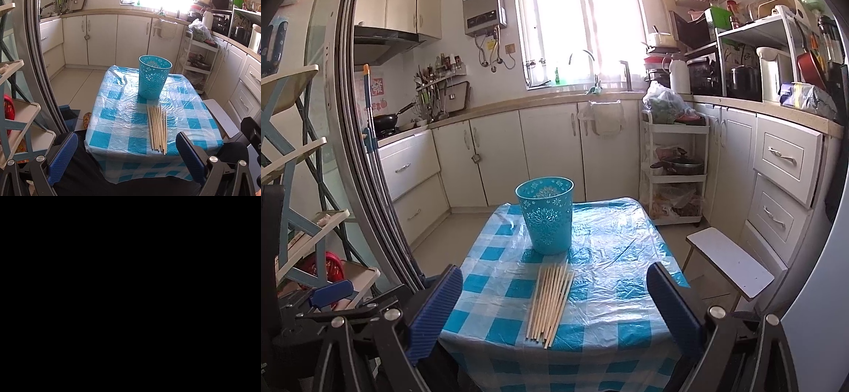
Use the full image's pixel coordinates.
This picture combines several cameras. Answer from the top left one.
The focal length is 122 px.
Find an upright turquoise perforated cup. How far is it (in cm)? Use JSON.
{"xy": [153, 77], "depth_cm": 43.9}
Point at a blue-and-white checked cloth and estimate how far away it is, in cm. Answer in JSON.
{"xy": [119, 122], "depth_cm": 40.9}
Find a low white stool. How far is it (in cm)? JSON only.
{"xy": [219, 116], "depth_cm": 68.0}
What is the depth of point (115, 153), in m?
0.32
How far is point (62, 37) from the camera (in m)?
1.27
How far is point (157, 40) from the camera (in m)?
1.21
